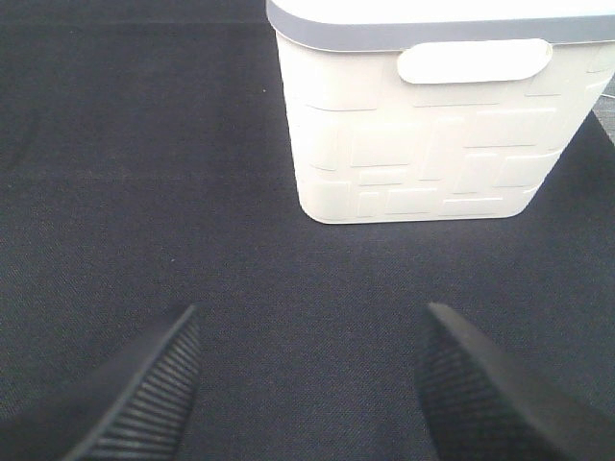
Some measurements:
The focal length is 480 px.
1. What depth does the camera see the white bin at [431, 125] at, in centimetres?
34.0 centimetres.
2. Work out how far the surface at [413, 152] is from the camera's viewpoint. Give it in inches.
14.3 inches.
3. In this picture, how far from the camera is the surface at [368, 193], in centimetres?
40.9 centimetres.
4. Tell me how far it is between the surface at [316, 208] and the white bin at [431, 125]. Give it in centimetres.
13.8 centimetres.
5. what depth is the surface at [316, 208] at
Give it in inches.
17.2 inches.
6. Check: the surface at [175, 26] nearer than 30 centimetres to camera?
Nope.
